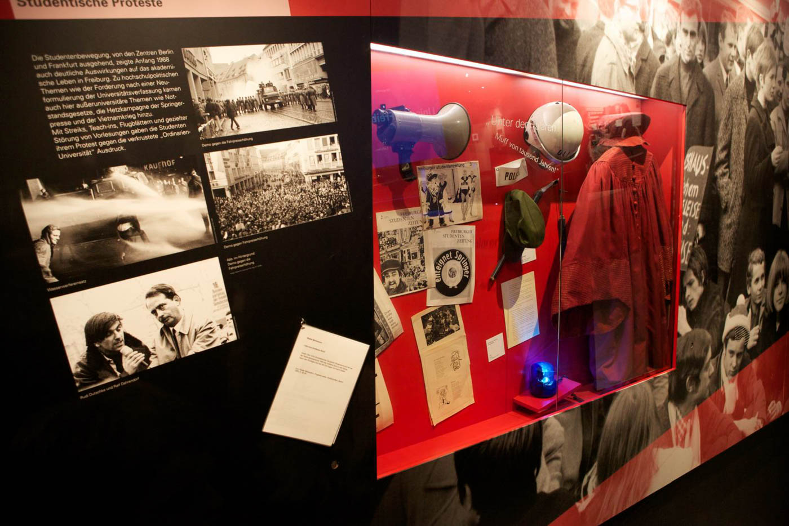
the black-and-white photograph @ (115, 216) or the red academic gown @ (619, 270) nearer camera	The black-and-white photograph
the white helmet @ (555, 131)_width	22cm
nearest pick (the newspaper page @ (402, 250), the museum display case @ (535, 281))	The newspaper page
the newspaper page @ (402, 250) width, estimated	17cm
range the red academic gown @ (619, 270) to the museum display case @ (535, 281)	36cm
